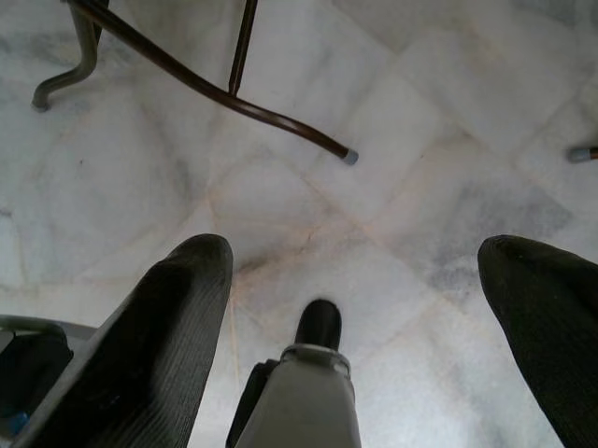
Pixel (134, 133) appears at a camera distance of 0.730 m.
Pixel (259, 256) appears at a camera distance of 0.668 m.
Pixel (163, 268) appears at a camera distance of 0.074 m.
Pixel (187, 281) appears at a camera distance of 0.071 m.
Pixel (217, 185) appears at a camera distance of 0.695 m.
Pixel (2, 253) appears at a camera distance of 0.734 m.
The z-distance from the camera to pixel (593, 390) is 0.062 m.
